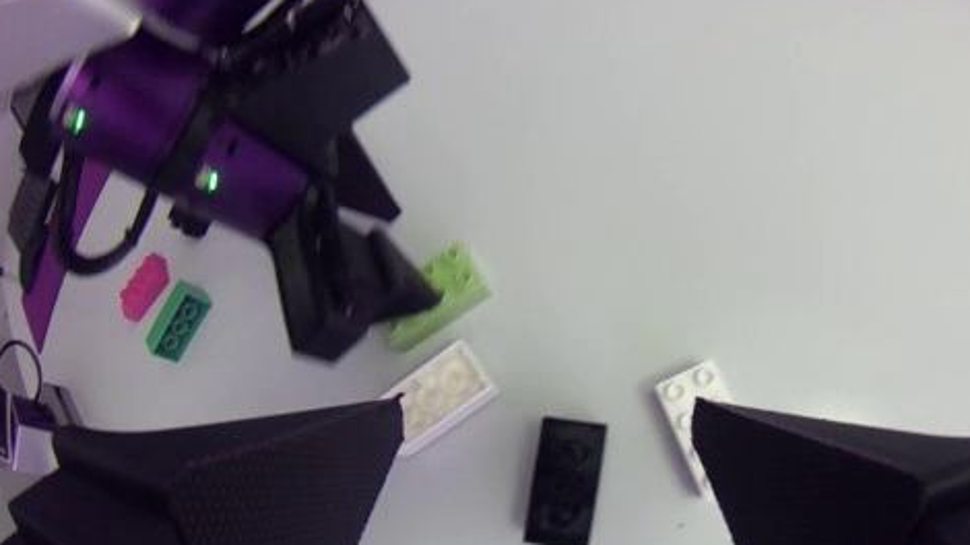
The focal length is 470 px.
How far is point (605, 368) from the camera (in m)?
0.24
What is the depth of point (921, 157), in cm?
25.5
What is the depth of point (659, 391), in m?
0.22
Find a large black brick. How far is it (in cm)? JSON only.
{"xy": [570, 484], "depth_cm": 20.8}
